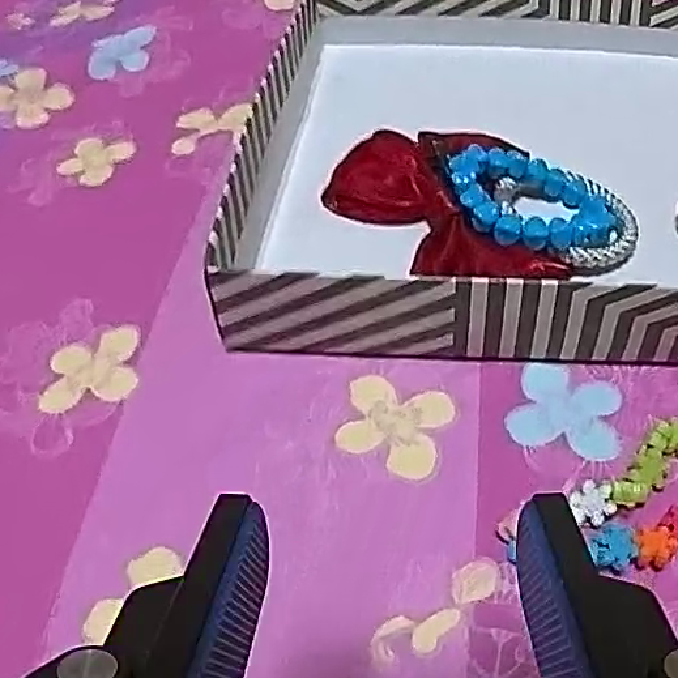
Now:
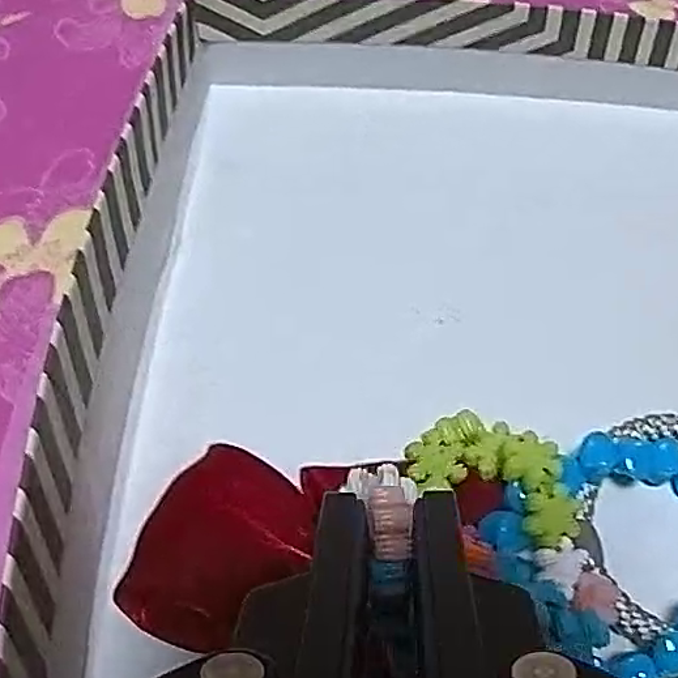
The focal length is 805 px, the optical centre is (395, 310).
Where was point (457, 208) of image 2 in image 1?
[475, 98]
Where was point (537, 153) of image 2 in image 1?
[527, 73]
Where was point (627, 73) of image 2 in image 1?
[587, 28]
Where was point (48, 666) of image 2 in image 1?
[236, 256]
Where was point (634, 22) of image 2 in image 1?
out of view
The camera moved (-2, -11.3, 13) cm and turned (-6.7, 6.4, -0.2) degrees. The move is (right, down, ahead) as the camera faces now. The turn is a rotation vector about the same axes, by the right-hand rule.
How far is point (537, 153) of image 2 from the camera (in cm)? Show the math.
In image 1: (527, 73)
Lens distortion: too large to triangulate
Depth ≈ 24.1 cm
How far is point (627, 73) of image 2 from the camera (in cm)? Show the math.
In image 1: (587, 28)
Lens distortion: too large to triangulate
Depth ≈ 25.0 cm
